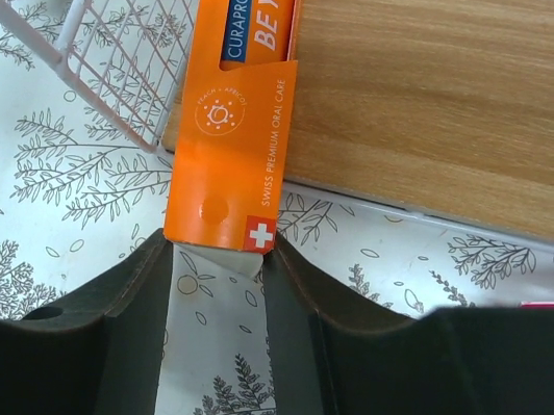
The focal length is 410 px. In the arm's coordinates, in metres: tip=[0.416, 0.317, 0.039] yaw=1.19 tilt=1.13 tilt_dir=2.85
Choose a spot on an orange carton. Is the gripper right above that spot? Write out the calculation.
Orange carton: at (243, 72)
Where the gripper would land: (217, 239)
Error right in the picture ≈ 0.015 m
Error up in the picture ≈ 0.045 m
Picture right, in the arm's axes = (cos(yaw), sin(yaw)) = (cos(1.19), sin(1.19)) = (0.372, 0.928)
Picture up, in the arm's axes = (-sin(yaw), cos(yaw)) = (-0.928, 0.372)
Move = error right × picture right + error up × picture up = 0.015 × (0.372, 0.928) + 0.045 × (-0.928, 0.372) = (-0.036, 0.031) m
Target = tip + move = (0.416, 0.317) + (-0.036, 0.031) = (0.380, 0.348) m
Length of the move = √((-0.036)² + 0.031²) = 0.048 m
Lined up (within 0.02 m)? 0.048 ≥ 0.02, so no
